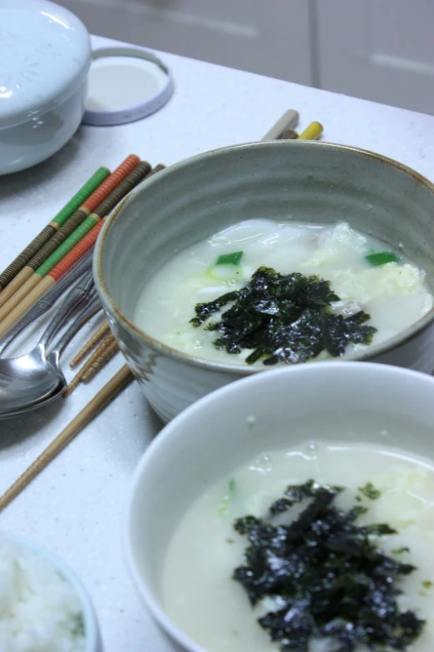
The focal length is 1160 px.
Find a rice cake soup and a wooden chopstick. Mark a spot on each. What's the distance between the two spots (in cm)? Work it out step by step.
Rice cake soup: pixel (268, 304), depth ≈ 47.2 cm
Wooden chopstick: pixel (94, 362), depth ≈ 51.4 cm
Gap across the image ≈ 7.9 cm
Depth gap = 51.4 − 47.2 = 4.2 cm
Straight-line distance = √(gap across the image² + depth gap²) = √(7.9² + 4.2²) = 8.9 cm
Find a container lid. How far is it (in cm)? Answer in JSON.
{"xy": [125, 86], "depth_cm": 69.1}
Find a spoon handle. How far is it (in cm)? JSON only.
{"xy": [68, 308], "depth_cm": 52.7}
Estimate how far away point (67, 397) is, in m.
0.507
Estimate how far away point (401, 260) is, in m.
0.492
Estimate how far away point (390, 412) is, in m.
0.401
